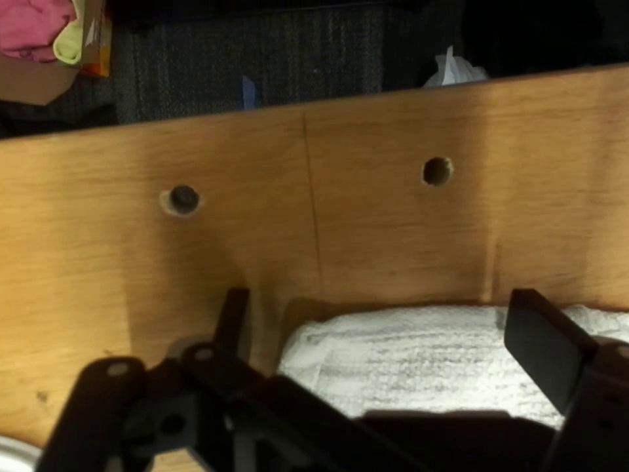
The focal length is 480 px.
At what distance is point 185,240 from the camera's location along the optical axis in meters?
0.15

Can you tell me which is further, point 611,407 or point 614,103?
point 614,103

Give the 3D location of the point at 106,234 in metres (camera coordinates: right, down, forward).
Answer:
(-0.064, -0.001, 0.146)

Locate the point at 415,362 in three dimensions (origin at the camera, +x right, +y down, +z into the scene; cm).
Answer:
(3.5, 4.4, 17.0)

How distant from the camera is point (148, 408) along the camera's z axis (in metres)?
0.11

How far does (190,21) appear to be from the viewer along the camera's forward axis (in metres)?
0.91

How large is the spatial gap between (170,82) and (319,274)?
2.889ft

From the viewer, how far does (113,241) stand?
0.481ft

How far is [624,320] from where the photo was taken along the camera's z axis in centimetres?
17.3

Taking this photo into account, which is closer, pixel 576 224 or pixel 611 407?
pixel 611 407

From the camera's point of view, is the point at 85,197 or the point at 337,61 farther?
the point at 337,61

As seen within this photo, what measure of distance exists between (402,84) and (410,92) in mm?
899

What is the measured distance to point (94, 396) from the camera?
0.10 meters

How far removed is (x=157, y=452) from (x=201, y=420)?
0.041 feet

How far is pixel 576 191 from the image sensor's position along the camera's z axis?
164mm

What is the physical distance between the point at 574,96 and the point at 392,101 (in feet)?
0.19

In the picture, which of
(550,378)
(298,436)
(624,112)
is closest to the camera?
(298,436)

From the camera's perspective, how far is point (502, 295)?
0.17 meters

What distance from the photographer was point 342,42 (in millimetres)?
959

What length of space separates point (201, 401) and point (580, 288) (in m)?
0.14

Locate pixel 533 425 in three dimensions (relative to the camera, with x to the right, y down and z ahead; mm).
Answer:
(42, 37, 96)

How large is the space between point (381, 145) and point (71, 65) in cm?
86.5

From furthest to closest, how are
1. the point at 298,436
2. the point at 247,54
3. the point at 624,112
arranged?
1. the point at 247,54
2. the point at 624,112
3. the point at 298,436
